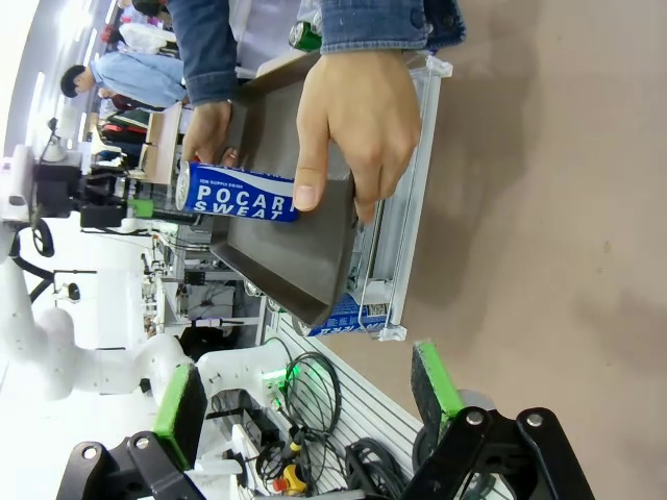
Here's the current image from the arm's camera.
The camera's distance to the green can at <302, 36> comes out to 52 centimeters.
